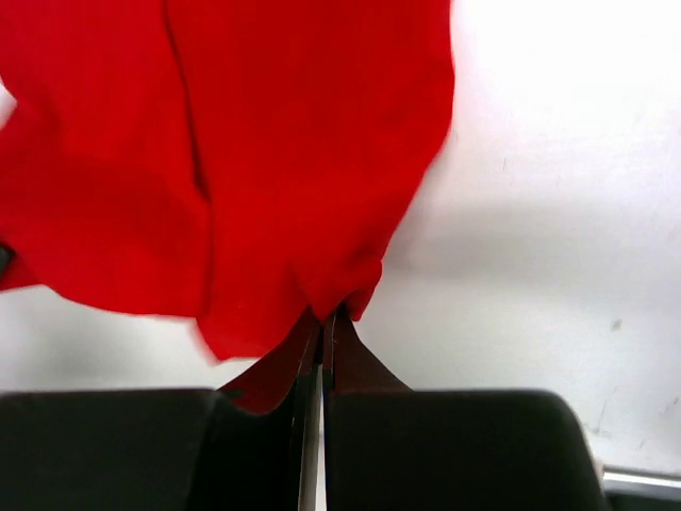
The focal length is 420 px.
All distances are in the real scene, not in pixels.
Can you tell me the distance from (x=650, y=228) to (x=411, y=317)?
0.10 metres

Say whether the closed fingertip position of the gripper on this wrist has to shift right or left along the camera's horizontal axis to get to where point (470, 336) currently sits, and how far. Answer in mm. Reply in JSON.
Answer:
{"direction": "right", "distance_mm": 64}

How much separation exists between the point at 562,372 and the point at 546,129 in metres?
0.10

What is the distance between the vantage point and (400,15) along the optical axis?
15.4 cm

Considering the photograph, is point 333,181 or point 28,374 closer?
point 333,181

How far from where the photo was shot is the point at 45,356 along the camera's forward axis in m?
0.31

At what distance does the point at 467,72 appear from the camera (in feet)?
0.52

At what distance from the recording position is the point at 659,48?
138 millimetres

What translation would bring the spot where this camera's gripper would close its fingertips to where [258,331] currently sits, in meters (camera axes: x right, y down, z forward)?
(-0.038, 0.018, 0.064)

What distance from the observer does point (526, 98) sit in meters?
0.16

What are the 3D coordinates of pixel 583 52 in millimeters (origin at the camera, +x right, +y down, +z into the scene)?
(84, -72, 145)

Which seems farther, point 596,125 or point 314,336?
point 596,125

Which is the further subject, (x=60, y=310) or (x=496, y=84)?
(x=60, y=310)

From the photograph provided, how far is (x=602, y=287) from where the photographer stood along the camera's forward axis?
168 millimetres

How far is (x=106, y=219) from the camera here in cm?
22.8

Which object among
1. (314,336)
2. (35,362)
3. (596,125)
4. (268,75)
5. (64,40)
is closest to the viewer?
(314,336)

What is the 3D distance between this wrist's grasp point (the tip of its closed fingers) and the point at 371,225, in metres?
0.05

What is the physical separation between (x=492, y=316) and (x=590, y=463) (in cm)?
16.4

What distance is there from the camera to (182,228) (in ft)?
0.71

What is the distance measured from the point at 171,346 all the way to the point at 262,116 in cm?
15.7

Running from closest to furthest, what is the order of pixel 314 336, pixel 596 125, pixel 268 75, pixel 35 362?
pixel 314 336 < pixel 596 125 < pixel 268 75 < pixel 35 362

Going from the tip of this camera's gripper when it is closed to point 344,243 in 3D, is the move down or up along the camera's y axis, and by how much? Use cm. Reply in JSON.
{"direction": "up", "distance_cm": 2.6}

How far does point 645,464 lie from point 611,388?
4.1cm

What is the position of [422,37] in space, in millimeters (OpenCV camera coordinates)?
(30, -82, 155)

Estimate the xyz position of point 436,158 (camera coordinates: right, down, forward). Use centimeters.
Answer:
(3.9, -4.1, 17.3)

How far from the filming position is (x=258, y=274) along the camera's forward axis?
20.4cm

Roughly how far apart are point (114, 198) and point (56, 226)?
4.3 cm
